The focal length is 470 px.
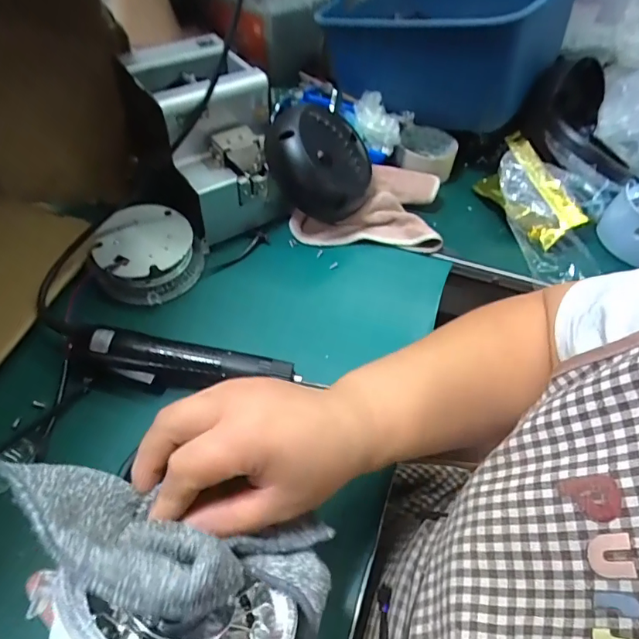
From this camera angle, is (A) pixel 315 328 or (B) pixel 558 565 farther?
(A) pixel 315 328

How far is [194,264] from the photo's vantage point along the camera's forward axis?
516mm

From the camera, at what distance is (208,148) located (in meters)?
0.508

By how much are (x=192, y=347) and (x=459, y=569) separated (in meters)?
0.275

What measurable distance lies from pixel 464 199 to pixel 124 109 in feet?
1.381

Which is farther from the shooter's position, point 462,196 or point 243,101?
point 462,196

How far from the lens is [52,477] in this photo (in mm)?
225

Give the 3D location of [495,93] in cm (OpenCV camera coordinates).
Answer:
(28.8, -36.9, 77.7)

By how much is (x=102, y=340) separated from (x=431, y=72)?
0.591m

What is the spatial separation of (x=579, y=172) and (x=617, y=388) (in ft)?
1.474

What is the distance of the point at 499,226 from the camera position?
0.609m

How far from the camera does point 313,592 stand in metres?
0.255

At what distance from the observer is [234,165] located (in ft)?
1.620

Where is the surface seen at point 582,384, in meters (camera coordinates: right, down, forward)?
(0.148, 0.037, 0.268)

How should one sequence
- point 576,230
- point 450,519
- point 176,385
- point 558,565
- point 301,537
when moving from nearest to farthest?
point 558,565
point 301,537
point 450,519
point 176,385
point 576,230

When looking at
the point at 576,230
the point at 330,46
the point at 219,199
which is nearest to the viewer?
the point at 219,199

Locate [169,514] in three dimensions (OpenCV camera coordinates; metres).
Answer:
(-0.077, 0.101, 0.245)

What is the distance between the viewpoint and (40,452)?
15.62 inches

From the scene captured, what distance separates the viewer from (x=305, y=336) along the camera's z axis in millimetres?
647

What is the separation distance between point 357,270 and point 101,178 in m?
0.324

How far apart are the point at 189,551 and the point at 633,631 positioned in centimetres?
18.6

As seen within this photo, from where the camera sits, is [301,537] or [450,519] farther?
[450,519]

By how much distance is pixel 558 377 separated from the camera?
0.307 metres
